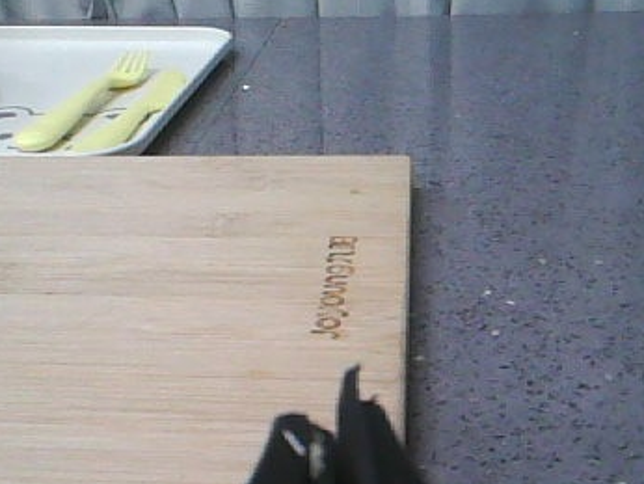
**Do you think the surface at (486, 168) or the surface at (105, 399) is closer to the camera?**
the surface at (105, 399)

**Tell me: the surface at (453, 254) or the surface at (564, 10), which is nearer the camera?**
the surface at (453, 254)

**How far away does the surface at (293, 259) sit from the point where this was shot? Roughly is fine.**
32 centimeters

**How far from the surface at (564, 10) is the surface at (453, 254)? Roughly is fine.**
45 centimeters

